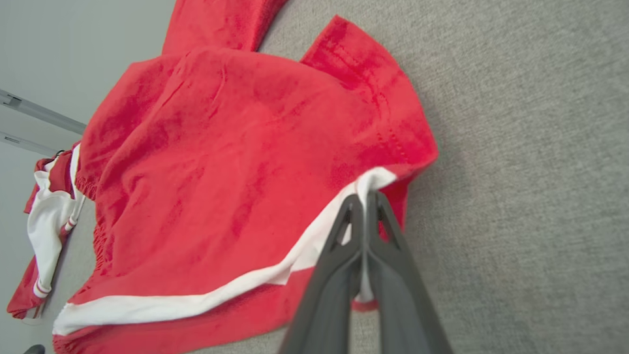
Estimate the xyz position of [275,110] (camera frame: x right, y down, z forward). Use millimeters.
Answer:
(-20, -36, 177)

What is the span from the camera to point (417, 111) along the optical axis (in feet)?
0.391

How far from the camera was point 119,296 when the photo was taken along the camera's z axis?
0.220 metres

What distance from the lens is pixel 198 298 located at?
0.182 m

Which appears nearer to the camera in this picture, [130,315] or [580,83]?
[580,83]

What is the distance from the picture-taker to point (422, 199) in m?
0.120

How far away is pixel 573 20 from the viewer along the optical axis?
0.321 ft

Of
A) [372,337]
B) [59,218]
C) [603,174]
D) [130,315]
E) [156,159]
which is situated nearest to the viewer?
[603,174]

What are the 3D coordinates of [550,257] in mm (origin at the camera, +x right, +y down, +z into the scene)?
(71, 24, 89)

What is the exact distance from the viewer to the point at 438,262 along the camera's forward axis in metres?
0.112

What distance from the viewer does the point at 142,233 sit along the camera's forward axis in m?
0.245

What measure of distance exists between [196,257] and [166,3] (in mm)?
735

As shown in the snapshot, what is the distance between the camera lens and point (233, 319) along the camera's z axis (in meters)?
0.174

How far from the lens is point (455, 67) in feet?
0.405

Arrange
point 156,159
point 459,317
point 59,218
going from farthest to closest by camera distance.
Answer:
point 59,218 → point 156,159 → point 459,317

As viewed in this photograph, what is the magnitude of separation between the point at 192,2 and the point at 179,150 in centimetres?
12.9

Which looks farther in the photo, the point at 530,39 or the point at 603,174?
the point at 530,39

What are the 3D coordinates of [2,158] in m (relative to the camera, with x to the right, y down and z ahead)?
(-0.842, -0.051, 0.941)

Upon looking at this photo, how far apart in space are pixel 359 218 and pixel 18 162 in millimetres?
1206

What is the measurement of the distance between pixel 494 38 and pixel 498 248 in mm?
79

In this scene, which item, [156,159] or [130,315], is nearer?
[130,315]

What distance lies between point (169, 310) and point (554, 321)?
18.8 cm
